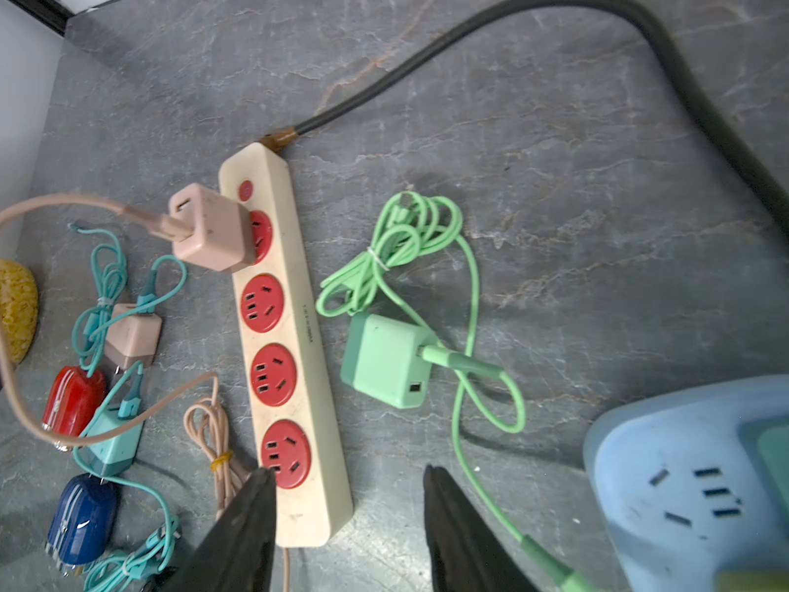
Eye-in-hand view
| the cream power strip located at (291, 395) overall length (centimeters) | 24.9 |
